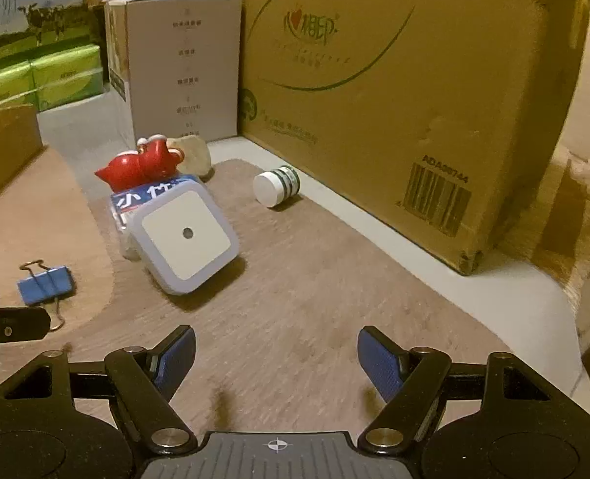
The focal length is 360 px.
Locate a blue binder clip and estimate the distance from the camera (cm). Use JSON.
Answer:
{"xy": [47, 283], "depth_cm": 21.0}

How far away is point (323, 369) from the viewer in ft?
0.666

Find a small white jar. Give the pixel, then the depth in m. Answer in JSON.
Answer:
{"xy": [276, 187], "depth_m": 0.309}

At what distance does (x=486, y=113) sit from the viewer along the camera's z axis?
8.26 inches

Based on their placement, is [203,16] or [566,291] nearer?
[566,291]

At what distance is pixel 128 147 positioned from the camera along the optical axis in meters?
0.394

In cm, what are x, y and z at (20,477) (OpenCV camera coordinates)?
(-4.2, 3.7, 3.5)

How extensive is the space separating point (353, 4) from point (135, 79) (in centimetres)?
22.5

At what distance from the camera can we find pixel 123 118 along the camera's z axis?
383 millimetres

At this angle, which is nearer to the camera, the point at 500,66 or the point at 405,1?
the point at 500,66

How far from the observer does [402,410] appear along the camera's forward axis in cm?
6.6

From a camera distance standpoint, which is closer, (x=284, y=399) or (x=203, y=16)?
(x=284, y=399)

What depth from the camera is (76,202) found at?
0.307 m

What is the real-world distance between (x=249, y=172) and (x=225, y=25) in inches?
6.69

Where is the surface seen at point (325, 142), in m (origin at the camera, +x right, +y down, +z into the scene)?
(0.030, -0.092, 0.338)

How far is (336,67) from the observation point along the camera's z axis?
11.40 inches

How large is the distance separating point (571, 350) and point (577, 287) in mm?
66

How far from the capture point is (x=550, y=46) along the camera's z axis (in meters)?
0.171

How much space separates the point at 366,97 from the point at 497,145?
0.115m
